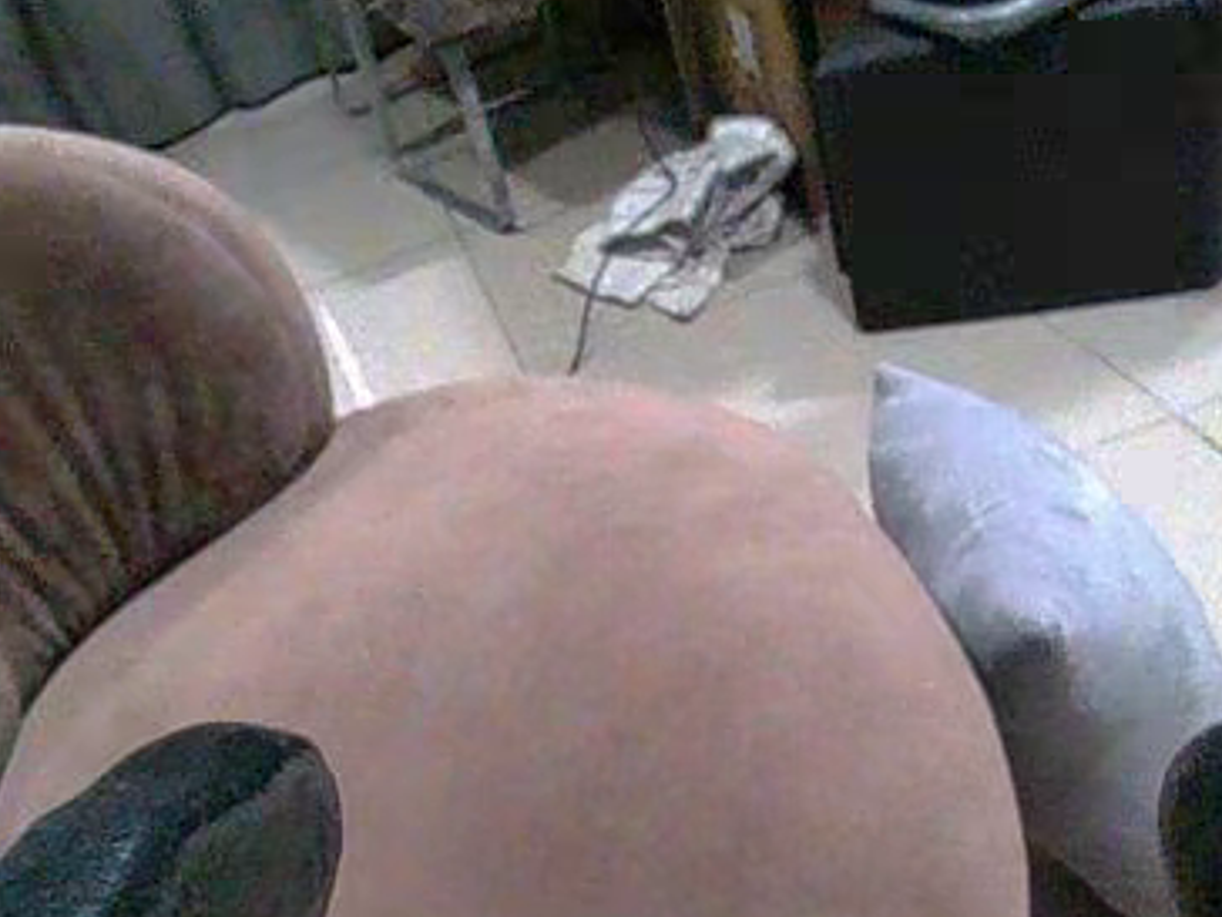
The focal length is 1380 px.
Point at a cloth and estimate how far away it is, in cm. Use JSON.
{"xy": [699, 209], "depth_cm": 169.3}
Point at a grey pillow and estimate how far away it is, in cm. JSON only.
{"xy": [1082, 629], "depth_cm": 67.1}
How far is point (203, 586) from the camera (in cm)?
84.3
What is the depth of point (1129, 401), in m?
1.319
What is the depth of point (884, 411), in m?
0.832
